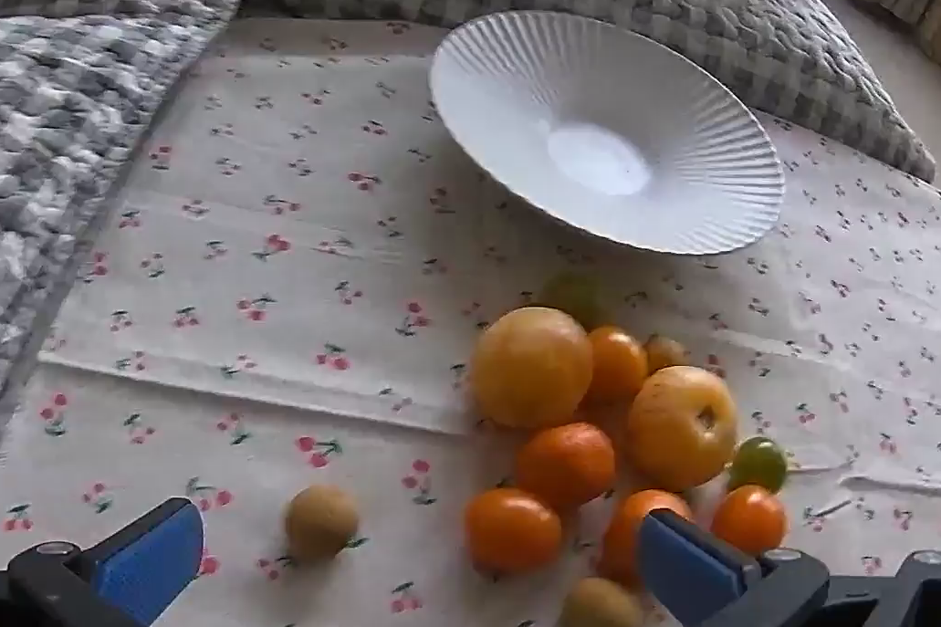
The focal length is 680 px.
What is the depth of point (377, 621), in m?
0.228
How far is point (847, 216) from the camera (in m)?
0.417
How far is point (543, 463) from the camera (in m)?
0.244
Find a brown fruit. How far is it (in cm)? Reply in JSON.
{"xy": [320, 521], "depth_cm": 22.7}
